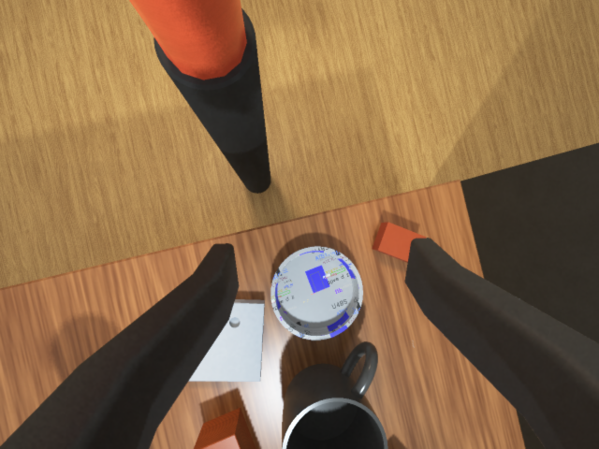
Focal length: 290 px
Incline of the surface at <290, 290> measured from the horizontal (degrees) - 0 degrees
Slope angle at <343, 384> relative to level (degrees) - 88 degrees
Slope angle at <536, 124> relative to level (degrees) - 0 degrees
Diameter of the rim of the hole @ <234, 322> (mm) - 10 millimeters
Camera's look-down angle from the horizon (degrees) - 85 degrees
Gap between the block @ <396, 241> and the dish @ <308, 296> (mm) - 26 millimeters
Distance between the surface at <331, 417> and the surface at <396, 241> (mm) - 177 millimeters
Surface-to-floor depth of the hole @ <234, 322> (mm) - 4 millimeters
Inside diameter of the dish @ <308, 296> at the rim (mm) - 76 millimeters
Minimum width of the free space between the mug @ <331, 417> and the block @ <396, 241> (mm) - 79 millimeters
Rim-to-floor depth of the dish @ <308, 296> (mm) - 14 millimeters
